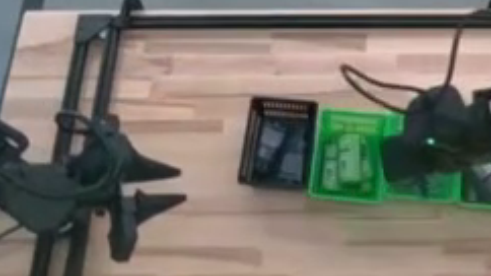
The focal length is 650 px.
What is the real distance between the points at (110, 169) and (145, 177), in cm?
10.9
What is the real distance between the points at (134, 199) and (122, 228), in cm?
5.0
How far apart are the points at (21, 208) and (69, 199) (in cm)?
9.5
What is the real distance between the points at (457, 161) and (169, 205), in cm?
36.7
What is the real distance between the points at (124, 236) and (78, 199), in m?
0.08
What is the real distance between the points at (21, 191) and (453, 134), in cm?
46.8
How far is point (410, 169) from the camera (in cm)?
85.3
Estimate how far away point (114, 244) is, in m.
0.71
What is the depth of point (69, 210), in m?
0.74
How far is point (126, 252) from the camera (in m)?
0.72
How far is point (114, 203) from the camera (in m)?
0.75
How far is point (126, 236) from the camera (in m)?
0.70
